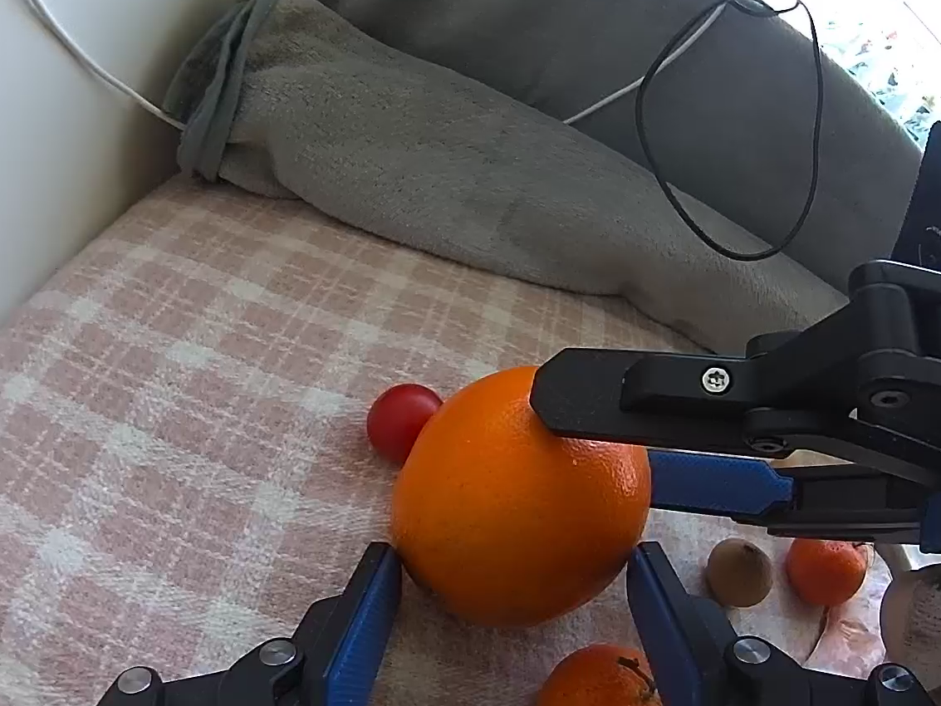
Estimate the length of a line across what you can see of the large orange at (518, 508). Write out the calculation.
Actual size ~ 5.4 cm
Opposite edges: (419, 435), (612, 578)
Size in pixels = sqrt((612 - 419)**2 + (578 - 435)**2) = 240 px
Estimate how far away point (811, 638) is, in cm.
18.8
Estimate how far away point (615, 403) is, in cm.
9.7
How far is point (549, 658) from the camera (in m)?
0.137
